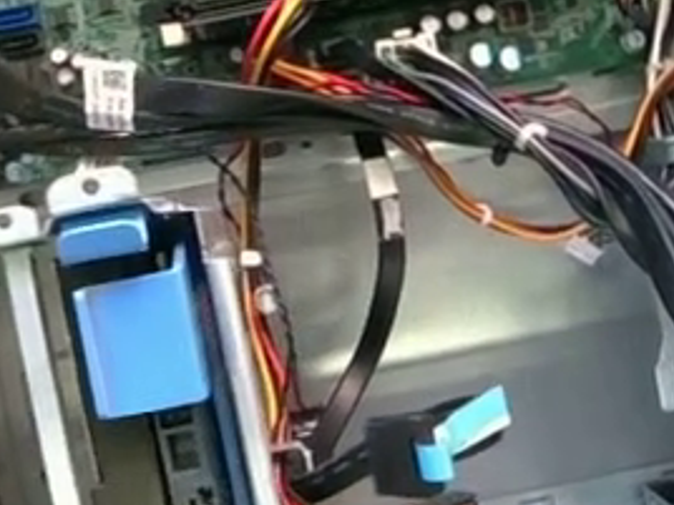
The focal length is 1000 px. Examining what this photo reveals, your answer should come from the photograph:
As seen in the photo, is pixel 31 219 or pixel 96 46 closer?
pixel 31 219

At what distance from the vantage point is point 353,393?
31.3 centimetres

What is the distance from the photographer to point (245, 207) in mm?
285

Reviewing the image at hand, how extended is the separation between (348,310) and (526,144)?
0.356ft

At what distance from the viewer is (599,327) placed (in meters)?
0.36

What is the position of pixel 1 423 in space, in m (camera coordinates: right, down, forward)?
(-0.117, 0.059, 0.341)

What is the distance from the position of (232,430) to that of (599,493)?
196 mm

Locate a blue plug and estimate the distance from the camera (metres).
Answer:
(453, 440), 0.178 metres

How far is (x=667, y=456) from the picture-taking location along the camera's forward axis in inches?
14.26

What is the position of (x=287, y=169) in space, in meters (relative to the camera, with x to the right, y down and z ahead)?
(-0.017, -0.029, 0.344)

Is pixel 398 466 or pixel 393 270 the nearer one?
pixel 398 466

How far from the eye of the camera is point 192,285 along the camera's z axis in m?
0.20

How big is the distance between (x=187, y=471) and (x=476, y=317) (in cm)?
17.7

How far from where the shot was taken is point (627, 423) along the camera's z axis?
0.36m

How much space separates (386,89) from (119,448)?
0.432 ft

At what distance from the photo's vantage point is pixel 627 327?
360 mm

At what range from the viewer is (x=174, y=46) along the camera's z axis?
0.33 metres

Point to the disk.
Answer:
(132, 320)

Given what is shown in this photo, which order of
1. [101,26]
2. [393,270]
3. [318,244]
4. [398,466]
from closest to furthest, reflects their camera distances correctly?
[398,466] < [393,270] < [101,26] < [318,244]
